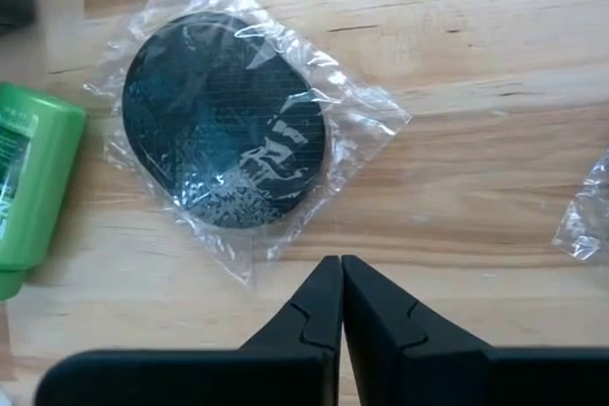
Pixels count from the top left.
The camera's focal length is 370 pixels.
(1) Does the bagged dark disc at [223, 116] surpass 6.5 cm in width?
Options: Yes | No
Solution: Yes
(2) What's the distance from my viewpoint to the green PERT bottle?
Options: 15.5 cm | 25.2 cm
Solution: 15.5 cm
(3) Camera-to-bagged dark disc at [223, 116] range?
Options: 23.4 cm | 15.5 cm
Solution: 15.5 cm
